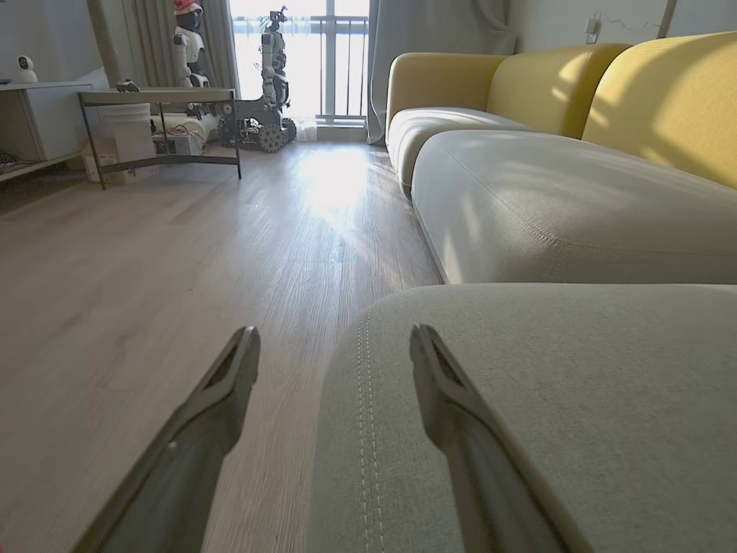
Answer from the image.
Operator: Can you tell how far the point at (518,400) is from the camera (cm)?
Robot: Roughly 23.2 centimetres.
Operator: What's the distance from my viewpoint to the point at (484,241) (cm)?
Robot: Roughly 69.8 centimetres.
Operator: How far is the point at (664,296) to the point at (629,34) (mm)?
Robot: Roughly 1903 millimetres.
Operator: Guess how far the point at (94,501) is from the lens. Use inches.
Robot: Roughly 19.1 inches.
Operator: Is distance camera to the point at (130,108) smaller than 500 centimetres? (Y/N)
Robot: Y.
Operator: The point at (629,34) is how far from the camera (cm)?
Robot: Roughly 169.5 centimetres.
